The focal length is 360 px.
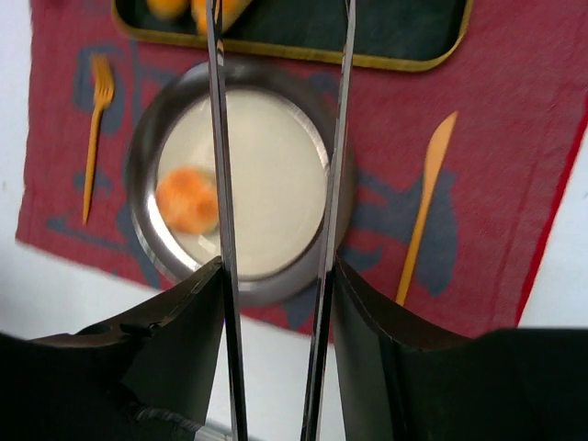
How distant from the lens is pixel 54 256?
0.430 meters

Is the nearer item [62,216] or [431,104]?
[431,104]

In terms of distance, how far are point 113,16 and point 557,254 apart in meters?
0.451

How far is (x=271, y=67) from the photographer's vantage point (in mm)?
302

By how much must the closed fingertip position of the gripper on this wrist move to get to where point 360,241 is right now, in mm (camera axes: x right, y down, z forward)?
(66, -3, 178)

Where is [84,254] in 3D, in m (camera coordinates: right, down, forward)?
(-0.244, 0.034, 0.414)

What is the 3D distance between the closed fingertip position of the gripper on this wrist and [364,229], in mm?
189

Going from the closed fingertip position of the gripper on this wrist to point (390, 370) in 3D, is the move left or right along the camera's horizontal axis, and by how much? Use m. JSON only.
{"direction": "right", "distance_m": 0.022}

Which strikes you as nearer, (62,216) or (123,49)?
(123,49)

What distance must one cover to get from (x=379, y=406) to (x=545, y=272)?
0.299 meters

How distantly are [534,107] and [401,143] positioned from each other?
10.3 cm

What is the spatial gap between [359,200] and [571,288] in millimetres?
186

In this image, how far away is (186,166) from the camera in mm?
353

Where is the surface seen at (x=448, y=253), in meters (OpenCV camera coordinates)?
(0.133, 0.023, 0.308)

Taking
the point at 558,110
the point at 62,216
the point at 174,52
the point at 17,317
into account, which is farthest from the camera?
the point at 17,317

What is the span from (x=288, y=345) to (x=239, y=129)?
0.219 metres

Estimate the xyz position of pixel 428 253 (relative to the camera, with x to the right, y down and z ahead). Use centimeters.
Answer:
(11.7, 2.4, 31.3)

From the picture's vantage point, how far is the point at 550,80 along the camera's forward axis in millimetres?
272

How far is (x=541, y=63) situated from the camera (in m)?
0.272

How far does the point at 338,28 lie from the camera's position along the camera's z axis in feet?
0.999

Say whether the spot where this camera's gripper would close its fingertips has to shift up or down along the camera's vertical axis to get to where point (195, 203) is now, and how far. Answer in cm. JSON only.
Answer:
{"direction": "up", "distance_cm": 3.7}

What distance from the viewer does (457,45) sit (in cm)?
28.3

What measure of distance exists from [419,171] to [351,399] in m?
0.246

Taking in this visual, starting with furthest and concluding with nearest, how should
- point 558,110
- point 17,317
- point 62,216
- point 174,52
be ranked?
point 17,317 > point 62,216 > point 174,52 > point 558,110

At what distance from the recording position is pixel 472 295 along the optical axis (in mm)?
307

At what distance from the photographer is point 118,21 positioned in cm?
34.0

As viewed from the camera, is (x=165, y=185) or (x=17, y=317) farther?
(x=17, y=317)
